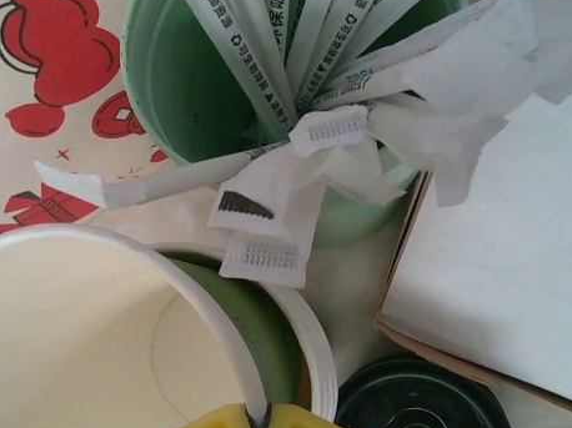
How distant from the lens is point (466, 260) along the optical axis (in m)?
0.252

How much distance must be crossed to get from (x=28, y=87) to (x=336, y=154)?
6.11 inches

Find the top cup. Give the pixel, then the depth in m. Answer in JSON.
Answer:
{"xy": [23, 368], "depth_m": 0.127}

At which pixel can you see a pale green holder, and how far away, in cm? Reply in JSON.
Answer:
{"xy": [172, 81], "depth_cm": 19.5}

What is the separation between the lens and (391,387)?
0.233m

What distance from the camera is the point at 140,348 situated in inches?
6.40

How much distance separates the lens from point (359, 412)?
23.8 centimetres

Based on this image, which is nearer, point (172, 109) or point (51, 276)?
point (51, 276)

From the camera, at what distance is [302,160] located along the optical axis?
0.325 ft

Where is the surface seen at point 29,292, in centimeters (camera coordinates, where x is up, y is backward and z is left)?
(-1.9, -11.6, 6.3)

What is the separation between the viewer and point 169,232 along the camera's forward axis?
0.311 m

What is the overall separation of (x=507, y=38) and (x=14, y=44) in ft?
0.538

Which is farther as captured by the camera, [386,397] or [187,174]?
[386,397]

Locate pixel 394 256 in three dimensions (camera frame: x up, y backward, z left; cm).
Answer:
(-2.3, -26.3, -5.7)

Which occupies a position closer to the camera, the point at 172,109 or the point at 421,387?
the point at 172,109

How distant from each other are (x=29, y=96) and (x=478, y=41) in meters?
0.176

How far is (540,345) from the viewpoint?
24.0cm

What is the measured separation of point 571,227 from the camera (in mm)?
248

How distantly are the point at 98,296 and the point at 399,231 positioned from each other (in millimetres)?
193
